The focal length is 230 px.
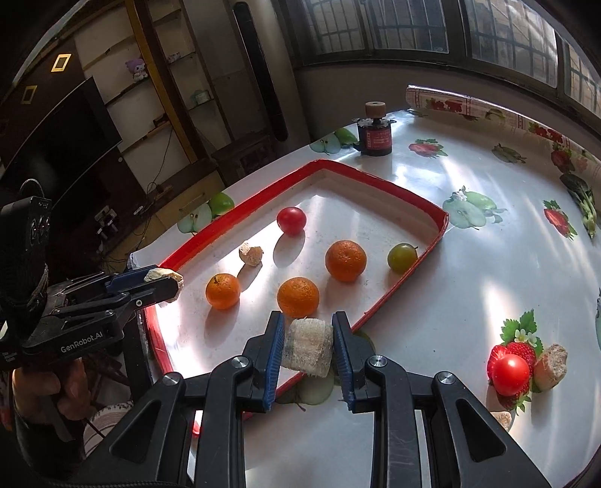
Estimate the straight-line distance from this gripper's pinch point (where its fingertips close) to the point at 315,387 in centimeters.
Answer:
7.0

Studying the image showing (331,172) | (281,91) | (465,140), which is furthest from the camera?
(281,91)

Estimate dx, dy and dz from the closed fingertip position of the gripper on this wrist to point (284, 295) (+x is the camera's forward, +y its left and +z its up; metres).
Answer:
(0.056, 0.019, 0.006)

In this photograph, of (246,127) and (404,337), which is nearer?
(404,337)

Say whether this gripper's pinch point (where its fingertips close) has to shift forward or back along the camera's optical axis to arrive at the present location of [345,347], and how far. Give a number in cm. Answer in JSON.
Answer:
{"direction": "back", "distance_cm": 4.1}

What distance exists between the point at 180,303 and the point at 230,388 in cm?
21.4

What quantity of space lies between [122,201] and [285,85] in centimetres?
170.2

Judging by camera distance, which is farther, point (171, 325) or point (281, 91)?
point (281, 91)

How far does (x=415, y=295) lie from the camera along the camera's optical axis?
0.19m

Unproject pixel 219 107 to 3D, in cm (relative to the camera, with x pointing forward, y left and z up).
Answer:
(153.4, 72.2, 126.0)

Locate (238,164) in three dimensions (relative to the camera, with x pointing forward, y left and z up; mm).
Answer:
(1489, 480, 661)

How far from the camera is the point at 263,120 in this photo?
1804 millimetres

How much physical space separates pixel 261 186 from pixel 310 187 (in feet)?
0.25

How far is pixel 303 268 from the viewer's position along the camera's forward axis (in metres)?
0.23

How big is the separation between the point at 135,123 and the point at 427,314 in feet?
7.14

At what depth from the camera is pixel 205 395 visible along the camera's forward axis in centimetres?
6.1

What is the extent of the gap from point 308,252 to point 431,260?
127 millimetres

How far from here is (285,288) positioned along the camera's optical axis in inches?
7.36

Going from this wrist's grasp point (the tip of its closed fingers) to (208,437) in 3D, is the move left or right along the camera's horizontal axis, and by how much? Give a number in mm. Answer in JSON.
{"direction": "left", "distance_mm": 25}

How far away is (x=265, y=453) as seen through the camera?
0.13m

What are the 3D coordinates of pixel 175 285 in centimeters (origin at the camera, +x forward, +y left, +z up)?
(16.6, 10.7, -2.2)

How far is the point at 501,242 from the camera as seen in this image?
0.19 meters

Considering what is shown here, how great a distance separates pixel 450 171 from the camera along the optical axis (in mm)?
291

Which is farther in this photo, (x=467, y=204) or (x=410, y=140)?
(x=410, y=140)

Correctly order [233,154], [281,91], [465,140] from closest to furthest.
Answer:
[465,140], [233,154], [281,91]

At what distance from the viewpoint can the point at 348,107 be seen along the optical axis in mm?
1505

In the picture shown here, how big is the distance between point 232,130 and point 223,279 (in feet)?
6.52
